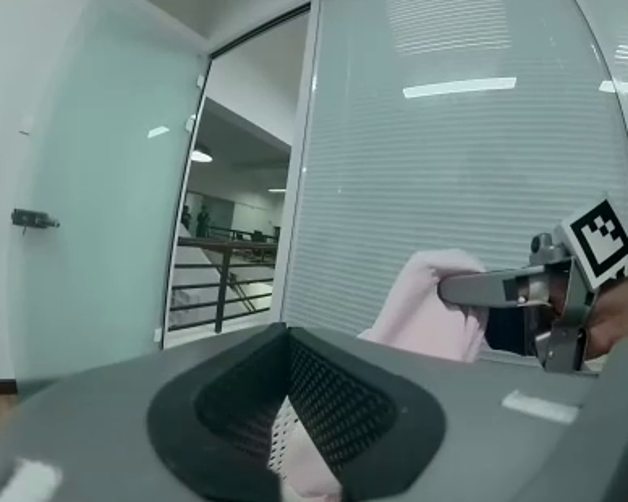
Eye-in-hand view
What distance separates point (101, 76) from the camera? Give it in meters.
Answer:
0.825m
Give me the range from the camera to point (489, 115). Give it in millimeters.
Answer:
600mm
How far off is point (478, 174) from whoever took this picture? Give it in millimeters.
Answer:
632mm
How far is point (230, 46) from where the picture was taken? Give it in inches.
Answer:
50.0in
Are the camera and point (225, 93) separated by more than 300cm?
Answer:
no
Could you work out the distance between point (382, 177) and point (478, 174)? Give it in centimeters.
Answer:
29.3cm
